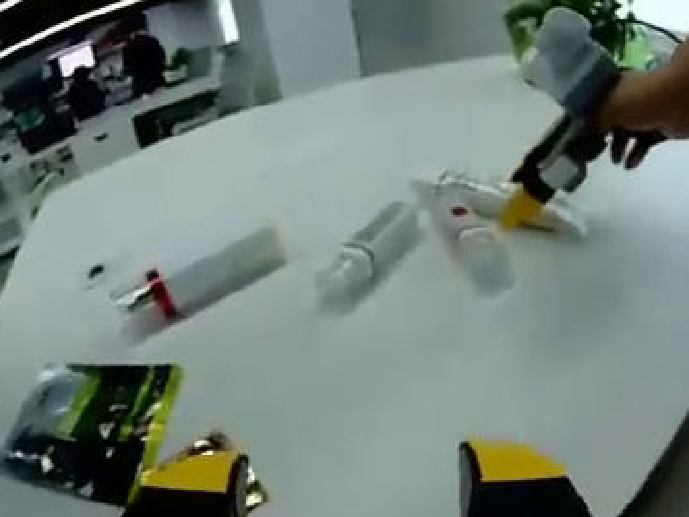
i need the depth for the spot at (111, 86)
Use cm.
Answer: 326.9 cm.
i need the depth for the spot at (221, 285)
Use cm.
Answer: 35.0 cm.
i need the depth for the spot at (664, 456)
Use cm.
Answer: 15.4 cm.
i need the depth for the spot at (329, 217)
Use cm.
Answer: 44.3 cm.
i need the depth for the spot at (269, 440)
Use cm.
Answer: 22.1 cm.
i need the depth for the spot at (380, 409)
Use cm.
Answer: 22.9 cm.
